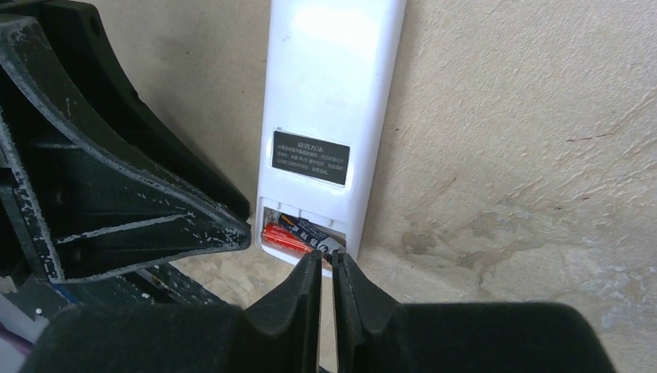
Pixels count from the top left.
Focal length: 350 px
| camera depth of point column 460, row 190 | 14.5 cm |
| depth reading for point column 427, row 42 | 13.6 cm |
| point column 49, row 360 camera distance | 3.0 cm |
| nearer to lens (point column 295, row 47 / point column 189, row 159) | point column 295, row 47 |
